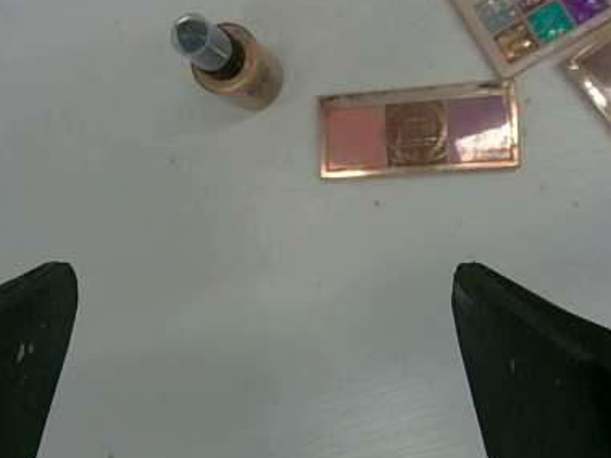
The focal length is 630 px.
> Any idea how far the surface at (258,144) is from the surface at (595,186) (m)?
About 0.181 m.
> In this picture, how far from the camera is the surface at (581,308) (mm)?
Approximately 326 mm.
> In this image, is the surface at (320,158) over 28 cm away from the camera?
Yes.
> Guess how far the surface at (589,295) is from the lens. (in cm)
32.5 cm.
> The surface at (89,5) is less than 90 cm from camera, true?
Yes.
